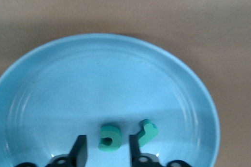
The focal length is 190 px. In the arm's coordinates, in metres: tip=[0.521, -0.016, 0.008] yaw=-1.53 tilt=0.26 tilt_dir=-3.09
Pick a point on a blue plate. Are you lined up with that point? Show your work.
Blue plate: at (60, 82)
Spot straight below the gripper: (108, 140)
Error right in the picture ≈ -0.038 m
Error up in the picture ≈ 0.056 m
Picture right, in the arm's axes = (cos(yaw), sin(yaw)) = (cos(-1.53), sin(-1.53)) = (0.041, -0.999)
Picture up, in the arm's axes = (-sin(yaw), cos(yaw)) = (0.999, 0.041)
Move = error right · picture right + error up · picture up = -0.038 · (0.041, -0.999) + 0.056 · (0.999, 0.041) = (0.054, 0.040) m
Target = tip + move = (0.521, -0.016) + (0.054, 0.040) = (0.575, 0.024) m
Length of the move = √(0.054² + 0.040²) = 0.067 m
Lined up (within 0.02 m)? 0.067 ≥ 0.02, so no
